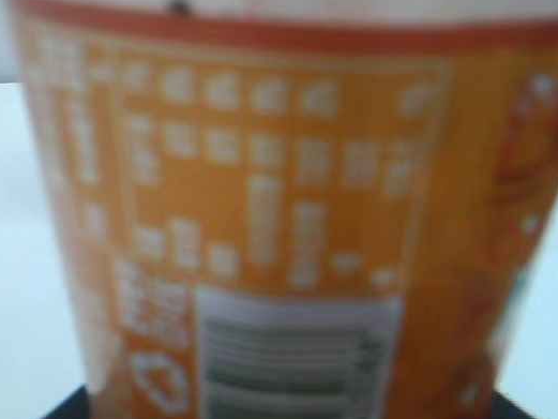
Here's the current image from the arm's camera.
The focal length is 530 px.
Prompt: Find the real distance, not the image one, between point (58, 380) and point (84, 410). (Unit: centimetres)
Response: 14.5 centimeters

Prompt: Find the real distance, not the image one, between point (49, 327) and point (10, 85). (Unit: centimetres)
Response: 42.4 centimeters

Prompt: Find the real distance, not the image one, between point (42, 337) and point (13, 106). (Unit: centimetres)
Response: 35.2 centimeters

